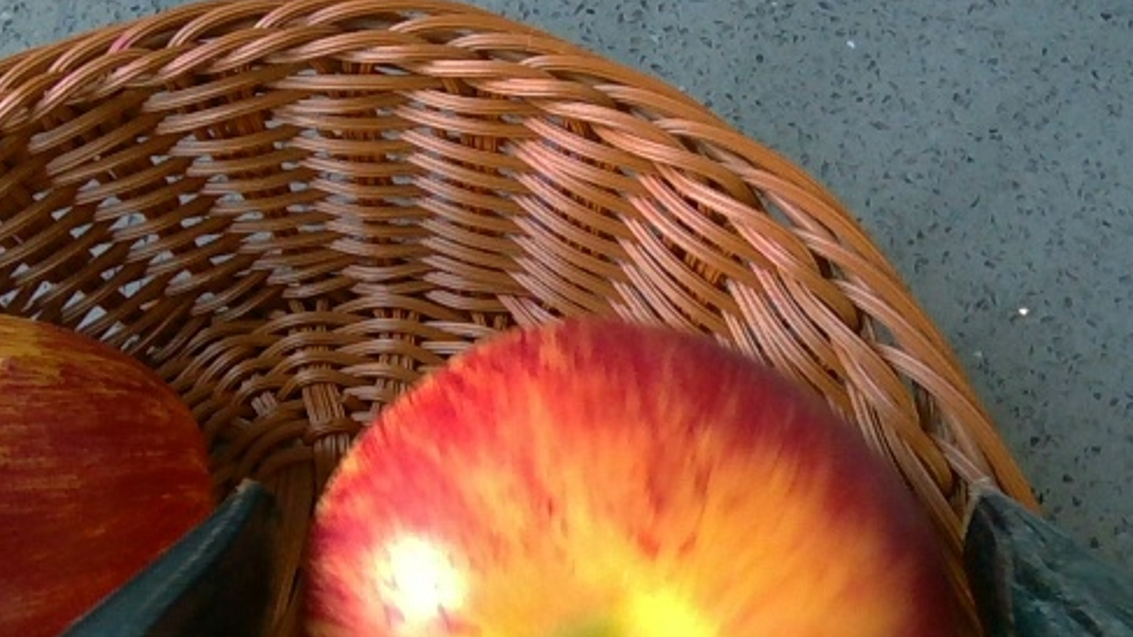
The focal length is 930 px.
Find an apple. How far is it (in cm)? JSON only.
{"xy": [631, 605], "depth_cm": 7.7}
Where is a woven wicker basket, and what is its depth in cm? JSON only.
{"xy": [289, 198], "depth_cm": 19.4}
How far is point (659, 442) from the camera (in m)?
0.080
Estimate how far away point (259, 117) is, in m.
0.181
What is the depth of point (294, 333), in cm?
20.8
